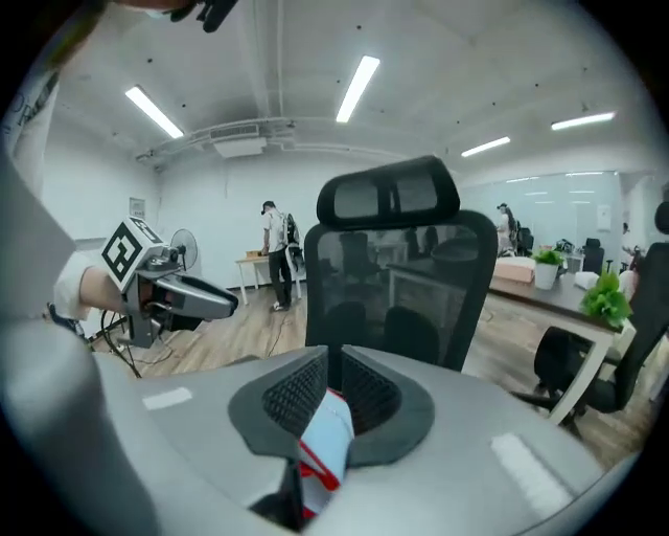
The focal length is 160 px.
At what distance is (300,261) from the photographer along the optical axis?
2292mm

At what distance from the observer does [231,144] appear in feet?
7.132

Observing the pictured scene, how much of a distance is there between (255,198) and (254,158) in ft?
2.964

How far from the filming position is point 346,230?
454 mm

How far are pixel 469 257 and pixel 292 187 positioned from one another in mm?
3551

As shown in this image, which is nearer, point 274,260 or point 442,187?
point 442,187

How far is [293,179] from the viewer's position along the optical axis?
3.107 metres

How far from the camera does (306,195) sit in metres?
3.250

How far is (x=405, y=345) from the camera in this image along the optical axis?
33.0 cm

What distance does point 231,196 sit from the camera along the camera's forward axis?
284.7 cm

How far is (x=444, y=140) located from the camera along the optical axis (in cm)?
321.4

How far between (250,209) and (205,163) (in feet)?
5.125

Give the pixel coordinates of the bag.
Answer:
(326,440)

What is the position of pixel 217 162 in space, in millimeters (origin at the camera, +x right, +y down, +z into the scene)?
(-2525, -2287, 2587)

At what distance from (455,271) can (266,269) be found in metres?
3.512

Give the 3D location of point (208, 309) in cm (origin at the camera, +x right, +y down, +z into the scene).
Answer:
(-15.8, 5.2, 16.5)

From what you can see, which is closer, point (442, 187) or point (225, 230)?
point (442, 187)
